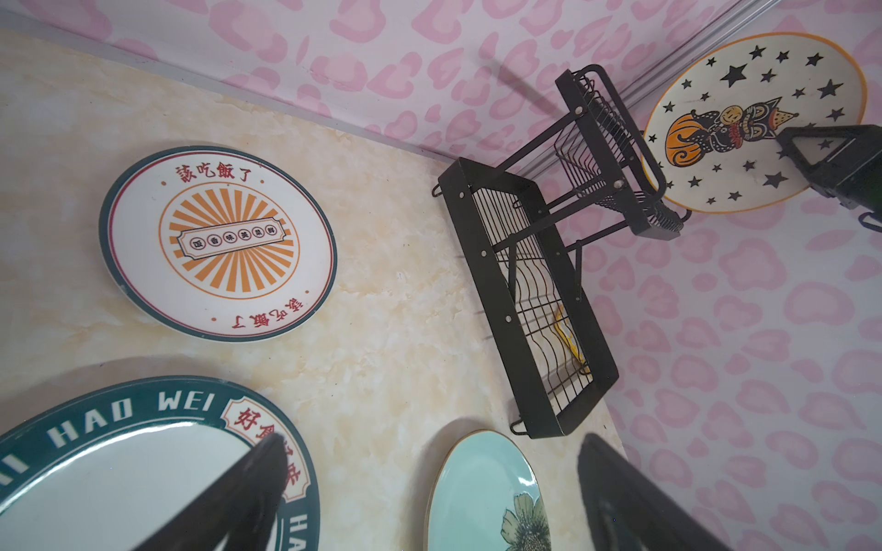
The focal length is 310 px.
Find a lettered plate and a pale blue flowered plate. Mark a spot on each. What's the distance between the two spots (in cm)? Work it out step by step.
Lettered plate: pixel (218, 247), depth ≈ 27.6 cm
Pale blue flowered plate: pixel (485, 502), depth ≈ 36.5 cm
Offset in the image plane ≈ 37.4 cm
Depth offset = 36.5 − 27.6 = 8.9 cm
Total distance = √(offset in the image plane² + depth offset²) = √(37.4² + 8.9²) = 38.4 cm
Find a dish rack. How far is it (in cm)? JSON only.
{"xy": [558, 362], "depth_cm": 58.1}
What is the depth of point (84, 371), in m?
0.201
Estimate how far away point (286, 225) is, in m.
0.327
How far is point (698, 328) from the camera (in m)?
0.603
